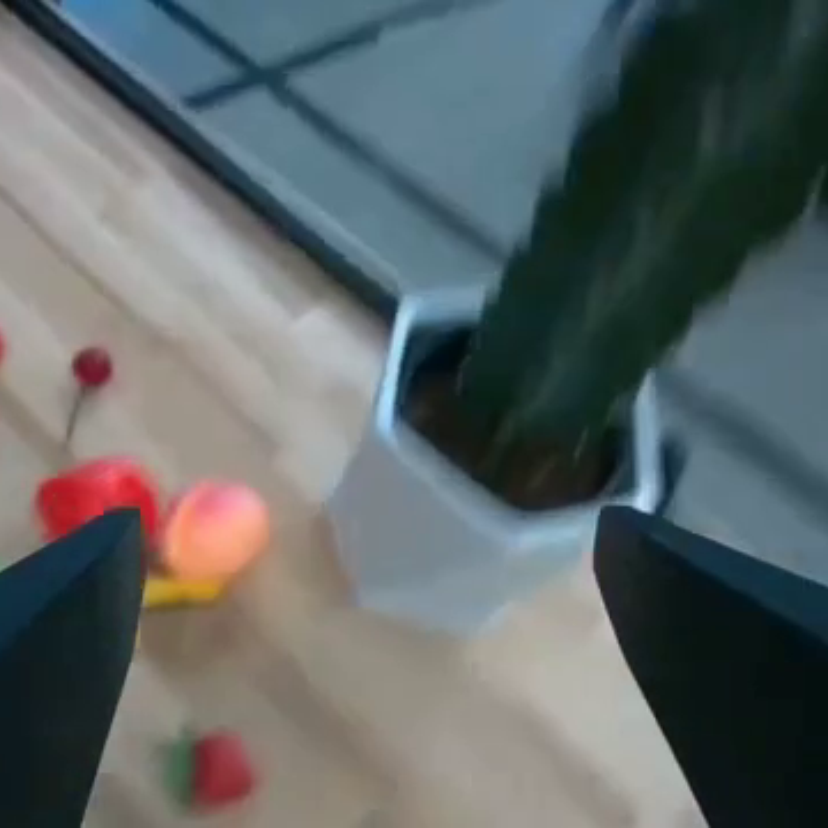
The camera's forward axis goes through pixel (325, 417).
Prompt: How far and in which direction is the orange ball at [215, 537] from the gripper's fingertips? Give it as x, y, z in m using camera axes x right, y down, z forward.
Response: -0.065, 0.049, 0.280

